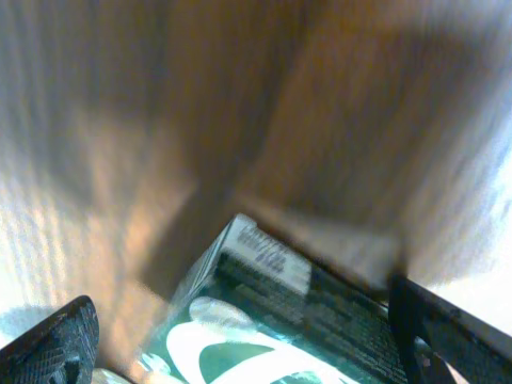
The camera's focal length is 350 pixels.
Question: Depth of the dark green Zam-Buk box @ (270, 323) from the viewer?
Answer: I'd estimate 82 millimetres.

